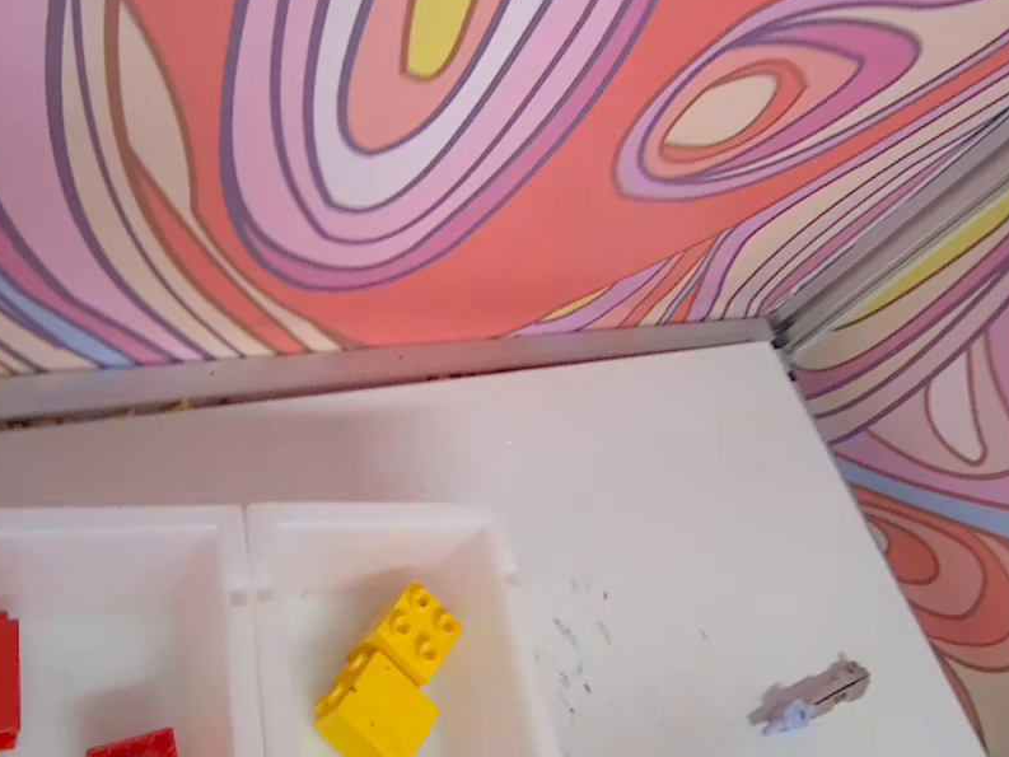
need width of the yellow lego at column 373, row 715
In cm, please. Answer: 4.5 cm
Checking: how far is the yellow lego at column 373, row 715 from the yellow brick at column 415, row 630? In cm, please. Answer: 3.9 cm
